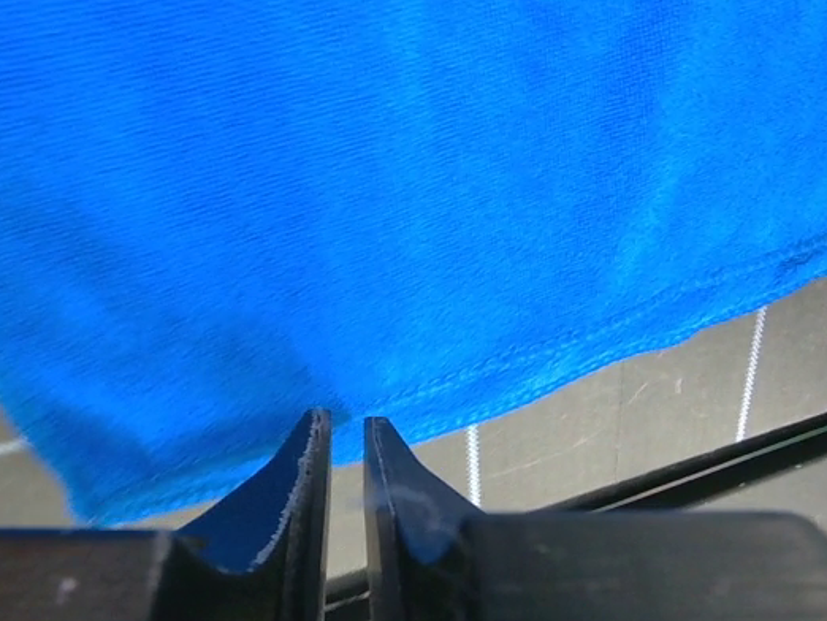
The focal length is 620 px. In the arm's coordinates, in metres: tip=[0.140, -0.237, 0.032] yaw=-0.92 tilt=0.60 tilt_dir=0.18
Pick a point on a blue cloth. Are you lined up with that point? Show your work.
Blue cloth: at (205, 206)
Spot straight below the gripper: (331, 412)
Error right in the image ≈ -0.028 m
Error up in the image ≈ 0.053 m
Image right, in the arm's axes = (cos(yaw), sin(yaw)) = (cos(-0.92), sin(-0.92)) = (0.606, -0.796)
Image up, in the arm's axes = (-sin(yaw), cos(yaw)) = (0.796, 0.606)
Move = error right * image right + error up * image up = -0.028 * (0.606, -0.796) + 0.053 * (0.796, 0.606) = (0.025, 0.054) m
Target = tip + move = (0.140, -0.237) + (0.025, 0.054) = (0.165, -0.183) m
Distance to move = sqrt(0.025^2 + 0.054^2) = 0.060 m
Lined up (within 0.02 m)? 0.060 >= 0.02, so no
